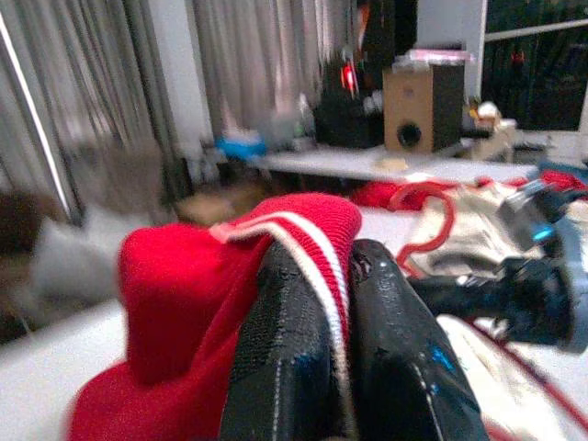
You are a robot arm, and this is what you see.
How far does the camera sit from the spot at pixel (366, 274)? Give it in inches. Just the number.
2.9
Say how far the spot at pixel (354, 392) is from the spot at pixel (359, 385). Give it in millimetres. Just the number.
2
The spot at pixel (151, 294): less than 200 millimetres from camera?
Yes
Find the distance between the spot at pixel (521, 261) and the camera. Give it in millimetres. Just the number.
290
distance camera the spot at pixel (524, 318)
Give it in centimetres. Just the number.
27.6
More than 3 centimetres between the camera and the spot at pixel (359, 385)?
Yes
